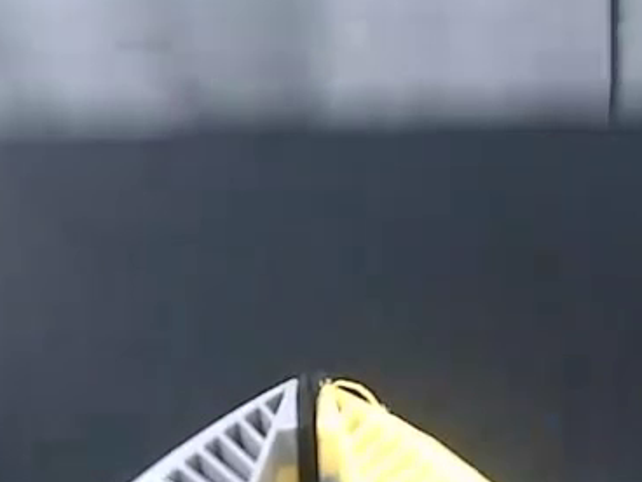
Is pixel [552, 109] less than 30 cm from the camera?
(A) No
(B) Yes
A

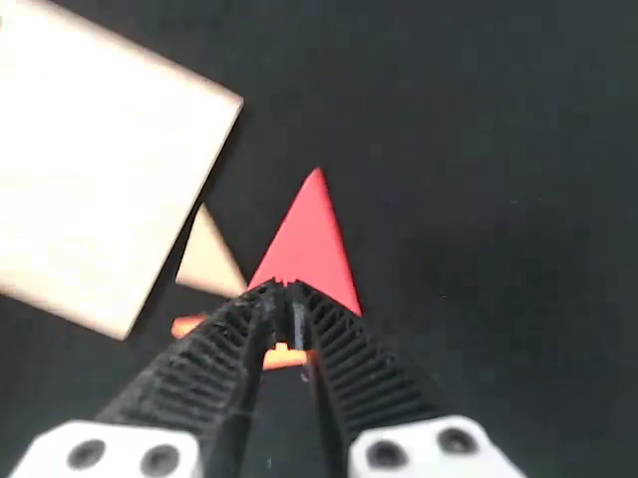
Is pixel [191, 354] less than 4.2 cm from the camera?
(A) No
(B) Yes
A

